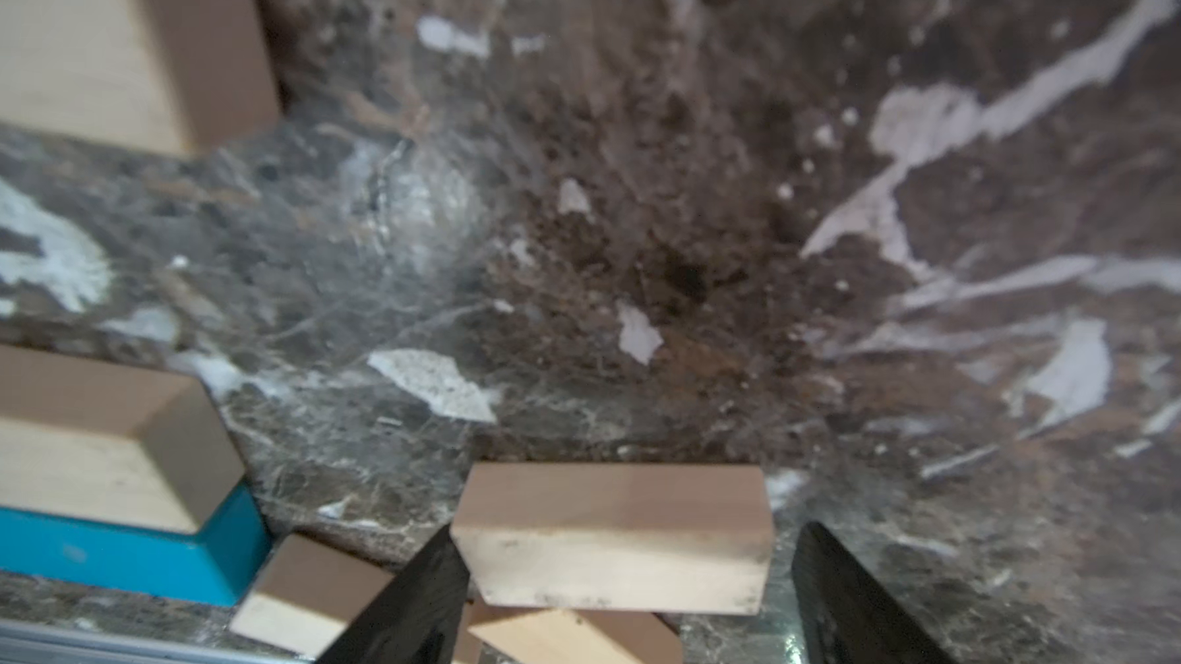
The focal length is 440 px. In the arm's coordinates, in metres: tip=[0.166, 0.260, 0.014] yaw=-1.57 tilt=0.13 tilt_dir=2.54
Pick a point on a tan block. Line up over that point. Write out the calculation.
Tan block: pixel (610, 539)
Where the gripper would land: (631, 551)
Gap right in the picture ≈ -0.003 m
Gap up in the picture ≈ 0.016 m
Picture right, in the arm's axes = (cos(yaw), sin(yaw)) = (cos(-1.57), sin(-1.57)) = (0.001, -1.000)
Picture up, in the arm's axes = (-sin(yaw), cos(yaw)) = (1.000, 0.001)
Move = gap right · picture right + gap up · picture up = -0.003 · (0.001, -1.000) + 0.016 · (1.000, 0.001) = (0.016, 0.003) m
New position = tip + move = (0.166, 0.260) + (0.016, 0.003) = (0.182, 0.263) m
Length of the move = √(0.016² + 0.003²) = 0.016 m
Lined up already (within 0.02 m)? 0.016 < 0.02, so yes
